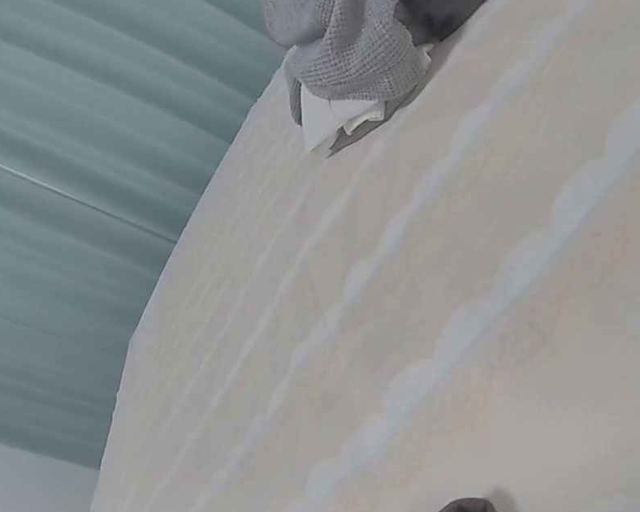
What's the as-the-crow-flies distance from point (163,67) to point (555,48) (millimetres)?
1484 millimeters.
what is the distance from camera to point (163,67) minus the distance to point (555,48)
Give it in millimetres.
1230 millimeters.
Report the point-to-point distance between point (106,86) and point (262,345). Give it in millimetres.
1462 millimeters.
